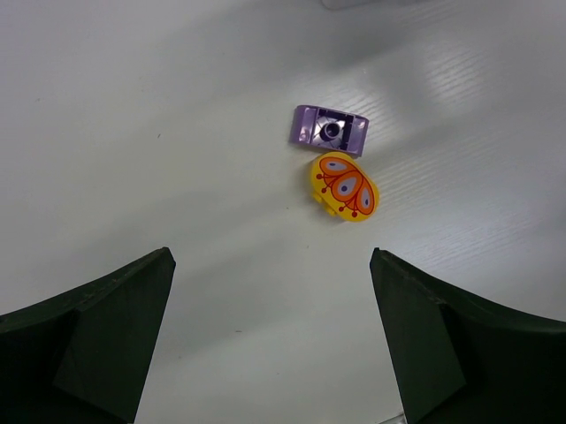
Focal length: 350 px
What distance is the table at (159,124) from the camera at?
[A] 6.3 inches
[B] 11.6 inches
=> [B]
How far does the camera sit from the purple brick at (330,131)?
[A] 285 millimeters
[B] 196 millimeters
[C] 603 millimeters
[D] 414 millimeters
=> [A]
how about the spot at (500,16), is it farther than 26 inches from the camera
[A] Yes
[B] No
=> [B]
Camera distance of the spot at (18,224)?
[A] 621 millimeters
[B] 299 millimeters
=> [B]
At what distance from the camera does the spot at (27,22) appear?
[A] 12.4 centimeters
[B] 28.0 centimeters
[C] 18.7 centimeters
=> [B]
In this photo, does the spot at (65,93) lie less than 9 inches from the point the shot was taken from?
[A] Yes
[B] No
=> [B]
